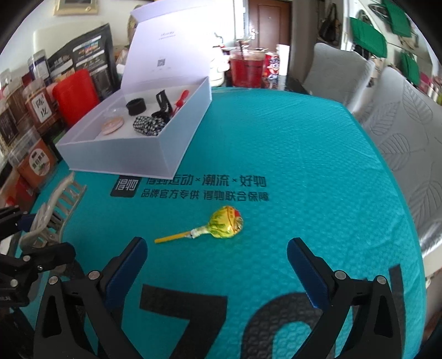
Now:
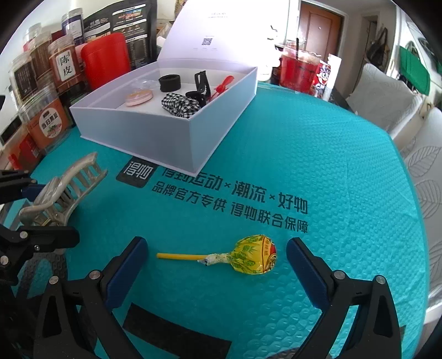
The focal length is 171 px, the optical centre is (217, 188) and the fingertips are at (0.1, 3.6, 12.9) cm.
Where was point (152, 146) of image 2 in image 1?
[133, 164]
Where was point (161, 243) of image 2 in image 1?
[156, 232]
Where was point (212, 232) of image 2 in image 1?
[193, 215]
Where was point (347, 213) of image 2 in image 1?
[304, 178]
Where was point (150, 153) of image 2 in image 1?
[133, 169]
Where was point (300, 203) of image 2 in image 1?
[259, 179]
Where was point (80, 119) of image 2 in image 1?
[66, 154]
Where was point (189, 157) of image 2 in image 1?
[164, 165]
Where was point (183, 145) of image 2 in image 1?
[157, 157]
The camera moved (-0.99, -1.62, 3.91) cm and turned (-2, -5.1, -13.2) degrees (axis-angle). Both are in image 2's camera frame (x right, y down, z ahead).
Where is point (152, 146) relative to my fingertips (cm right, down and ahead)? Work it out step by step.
Match in image 1: (133, 164)
Lens distortion: small
With the camera's turn undone = (133, 164) rotated by (2, 5.1, 13.2) degrees = (159, 143)
Parallax in x = 159 - 152 = 7 px, too small to triangulate
Depth ≈ 14.4 cm
Right of the camera ≈ -5.9 cm
Down from the camera ≈ -3.8 cm
Offset = (right, down, depth) - fingertips = (-5.9, -3.8, 14.4) - (0.1, 3.6, 12.9) = (-6.0, -7.4, 1.5) cm
Between the fingers? no
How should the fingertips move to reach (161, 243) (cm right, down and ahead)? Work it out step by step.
Match in image 1: (156, 232)
Lens distortion: small
With the camera's turn undone = (156, 232) rotated by (2, 5.1, 13.2) degrees = (166, 212)
Parallax in y = 212 - 243 = -31 px
Pixels from centre = 212 - 188 = 24 px
Depth = (focal length * move down - pixels from centre * move ahead) / parallax = (171 * (-1.62) - 24 * 3.91) / (-31) = (-277.02 - 93.84) / (-31) = -370.86 / (-31) = 12.0 cm
Right of the camera ≈ -4.3 cm
Down from the camera ≈ 4.2 cm
Offset = (right, down, depth) - fingertips = (-4.3, 4.2, 12.0) - (0.1, 3.6, 12.9) = (-4.4, 0.6, -0.9) cm
Between the fingers? maybe
